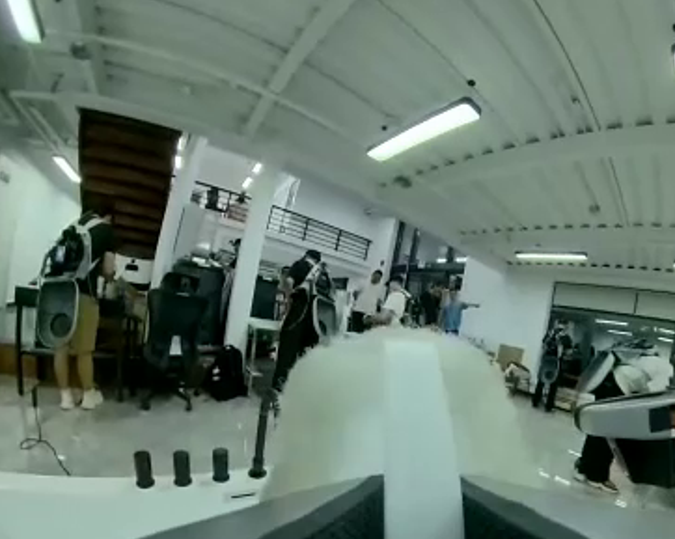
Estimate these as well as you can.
Under 100 centimetres from the camera, the spot at (291, 304)?
no
From this vantage point, how far off is the spot at (506, 142)? [cm] Round it. Digits only.
230
What's the distance from my viewpoint to the spot at (567, 133)? [cm] Round it. Digits only.
184
How far is the spot at (301, 124) from me, looking through this camera? [cm] Round it. Digits only.
298
how far away is the spot at (204, 347) from the camera in this shot
[cm] Round it. Digits only.
291
is the camera less than 300 centimetres away from the spot at (427, 217)
no
Straight-line distance, the spot at (291, 304) to the spot at (506, 142)? [cm] Round it. Digits only.
252
Tell me how far into the scene the spot at (414, 213) sits, measured from the camera. [cm] Round it. Digits only.
410
